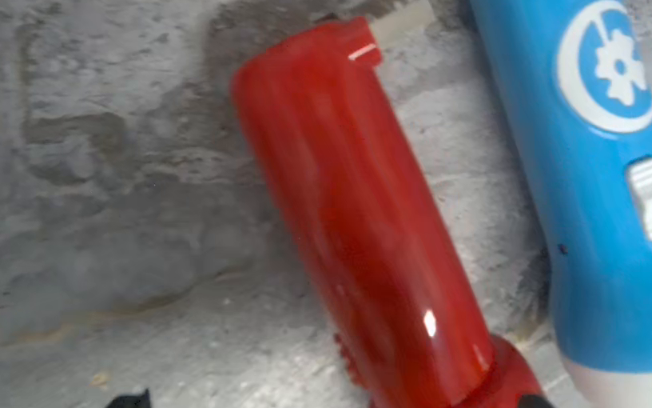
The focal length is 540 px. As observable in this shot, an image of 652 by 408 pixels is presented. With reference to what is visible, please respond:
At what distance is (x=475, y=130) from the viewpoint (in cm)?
16.0

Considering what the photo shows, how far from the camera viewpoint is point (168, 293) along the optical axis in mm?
152

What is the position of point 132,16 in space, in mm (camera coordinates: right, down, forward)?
(-52, -48, 140)

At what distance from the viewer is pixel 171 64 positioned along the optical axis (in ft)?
0.470

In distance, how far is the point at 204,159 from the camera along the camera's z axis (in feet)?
0.487

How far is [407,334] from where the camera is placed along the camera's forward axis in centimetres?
12.7

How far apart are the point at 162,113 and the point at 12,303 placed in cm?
6.0

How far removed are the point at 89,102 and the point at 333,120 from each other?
0.226 feet

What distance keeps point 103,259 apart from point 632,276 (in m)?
0.135

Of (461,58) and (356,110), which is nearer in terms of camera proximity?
(356,110)

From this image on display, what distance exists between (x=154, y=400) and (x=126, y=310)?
0.025 metres

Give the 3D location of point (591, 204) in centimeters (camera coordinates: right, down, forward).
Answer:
(6.6, -0.1, 13.3)

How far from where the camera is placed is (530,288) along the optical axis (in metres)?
0.170

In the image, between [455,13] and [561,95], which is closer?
[561,95]

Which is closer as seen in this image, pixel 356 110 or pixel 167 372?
pixel 356 110

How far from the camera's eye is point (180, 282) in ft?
0.498

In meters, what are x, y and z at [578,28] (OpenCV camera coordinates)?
(0.062, -0.041, 0.127)

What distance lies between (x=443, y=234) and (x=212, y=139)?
0.066 m

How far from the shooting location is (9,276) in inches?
5.69

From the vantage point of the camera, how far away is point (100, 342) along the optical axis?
0.494ft
